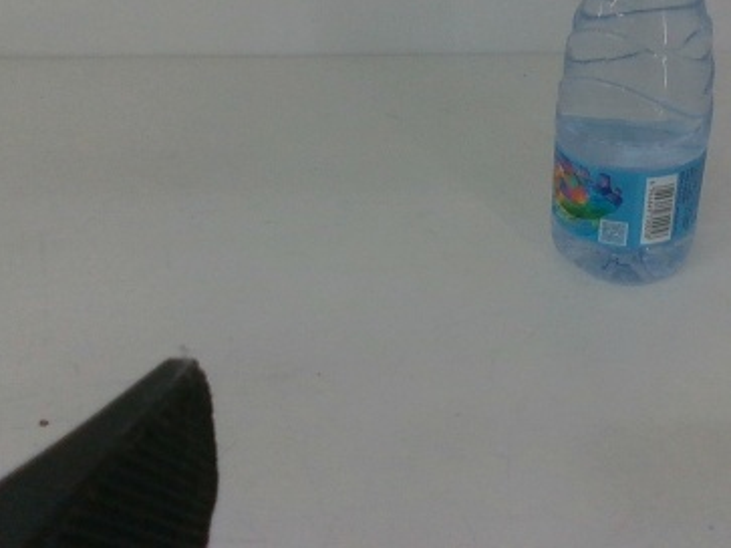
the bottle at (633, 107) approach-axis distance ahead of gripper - 9.8 inches.
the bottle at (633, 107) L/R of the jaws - Right.
